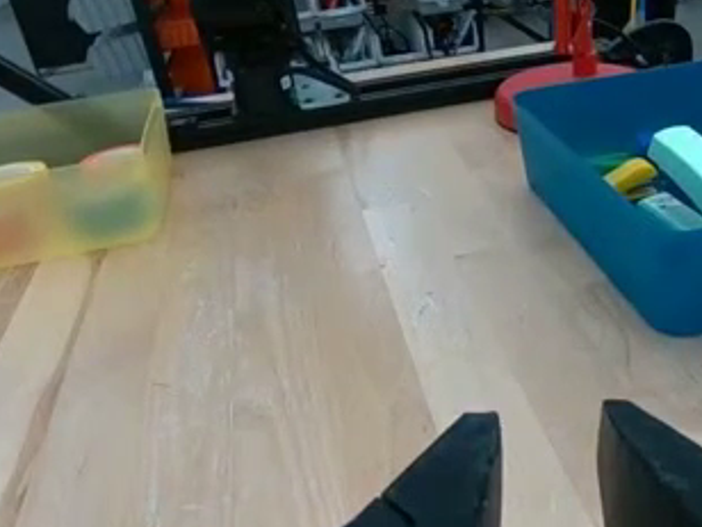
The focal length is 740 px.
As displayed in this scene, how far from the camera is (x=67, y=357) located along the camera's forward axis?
17.98 inches

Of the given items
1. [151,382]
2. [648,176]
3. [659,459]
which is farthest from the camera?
[648,176]

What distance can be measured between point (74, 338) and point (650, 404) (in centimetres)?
33.8

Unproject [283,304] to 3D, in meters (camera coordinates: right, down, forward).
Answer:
(-0.039, 0.026, 0.467)

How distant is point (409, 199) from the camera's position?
0.576m

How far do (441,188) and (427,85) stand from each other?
0.230 meters

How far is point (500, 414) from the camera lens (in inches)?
13.46

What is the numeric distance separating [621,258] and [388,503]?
0.355 m

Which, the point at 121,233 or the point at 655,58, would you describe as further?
the point at 655,58

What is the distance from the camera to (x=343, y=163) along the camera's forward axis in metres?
0.669

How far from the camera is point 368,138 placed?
2.347 feet

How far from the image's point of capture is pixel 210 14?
2.286ft

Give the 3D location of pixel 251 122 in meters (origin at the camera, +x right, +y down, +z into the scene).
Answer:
(-0.093, -0.137, 0.754)

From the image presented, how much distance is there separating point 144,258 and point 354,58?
203.6cm

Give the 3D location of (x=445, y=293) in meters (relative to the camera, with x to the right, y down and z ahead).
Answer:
(0.058, 0.018, 0.447)

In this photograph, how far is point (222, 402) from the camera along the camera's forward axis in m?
0.391

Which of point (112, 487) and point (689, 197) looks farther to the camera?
point (689, 197)

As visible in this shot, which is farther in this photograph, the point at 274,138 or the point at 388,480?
the point at 274,138

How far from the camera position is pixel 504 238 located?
1.619 feet

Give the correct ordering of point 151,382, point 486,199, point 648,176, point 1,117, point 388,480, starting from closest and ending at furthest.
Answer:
1. point 388,480
2. point 151,382
3. point 648,176
4. point 486,199
5. point 1,117

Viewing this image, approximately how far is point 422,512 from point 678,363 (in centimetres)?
32.1

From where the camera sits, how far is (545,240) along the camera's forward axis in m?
0.480

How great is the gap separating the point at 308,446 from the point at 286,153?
0.409m
